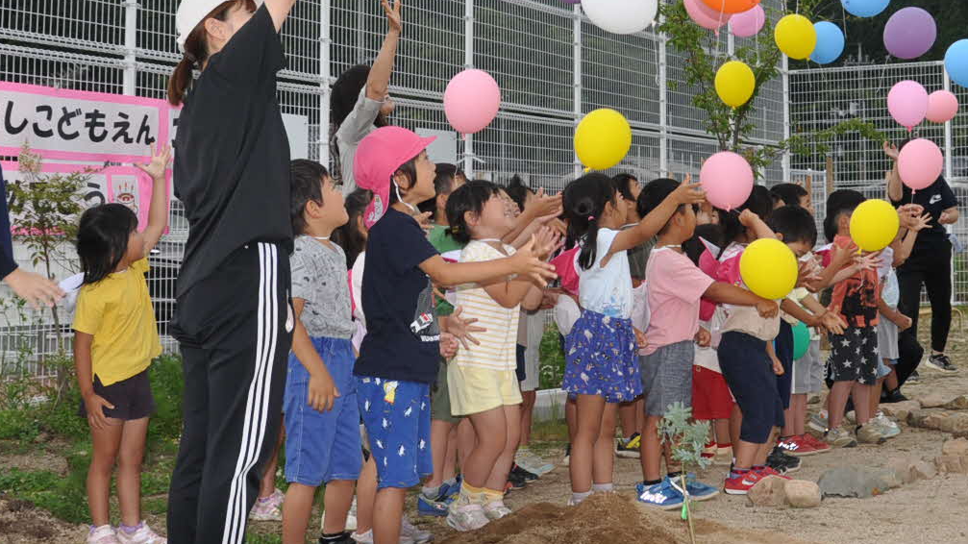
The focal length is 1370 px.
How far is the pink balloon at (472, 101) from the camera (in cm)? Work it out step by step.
Opposite edges: (472, 68), (472, 134)
Physical span ≈ 31.7 cm
Span in the image = 134 − 68 = 66 px
Distance from the camera = focal length × physical span / span in the image = 1370 × 31.7 / 66 = 658.0 cm
